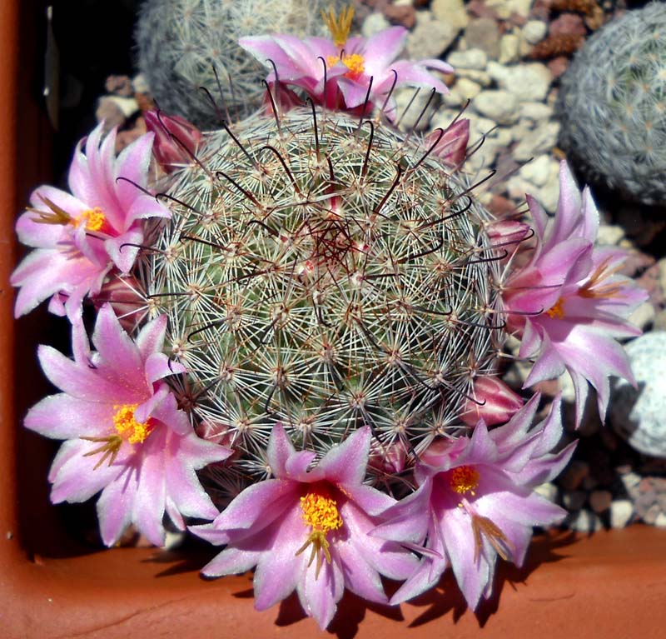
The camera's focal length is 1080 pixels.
Query: Report the longest visible dimension of the pink flower @ column 571, row 299. Answer in a sentence.
Result: Tip to tip, the pink flower @ column 571, row 299 measures about 3.1 centimeters.
Query: How broad is the yellow stamen @ column 319, row 525? Answer in a sentence.
Result: Width-wise, the yellow stamen @ column 319, row 525 comes in at 0.4 centimeters.
Query: Give me the direct distance from the yellow stamen @ column 319, row 525 to the pink flower @ column 571, row 299. Answer in a sentence.
Result: A straight line from the yellow stamen @ column 319, row 525 to the pink flower @ column 571, row 299 would be 4.3 centimeters long.
Query: Checking: how far is the pink flower bud @ column 493, row 403 from my camera right now? Answer in a sentence.
Result: Measured from the camera, the pink flower bud @ column 493, row 403 is 13.1 centimeters away.
